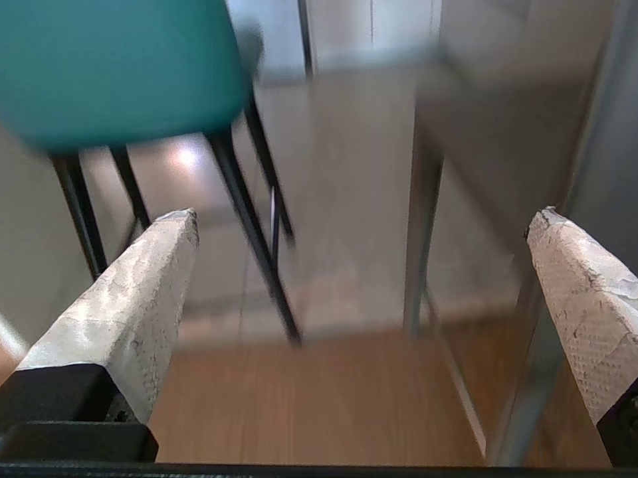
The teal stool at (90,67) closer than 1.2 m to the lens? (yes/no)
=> yes
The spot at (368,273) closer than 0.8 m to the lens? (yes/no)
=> no
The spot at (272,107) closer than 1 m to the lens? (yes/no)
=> no
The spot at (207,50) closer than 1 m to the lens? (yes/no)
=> yes
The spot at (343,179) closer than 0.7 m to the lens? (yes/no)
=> no
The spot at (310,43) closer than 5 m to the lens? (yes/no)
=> yes
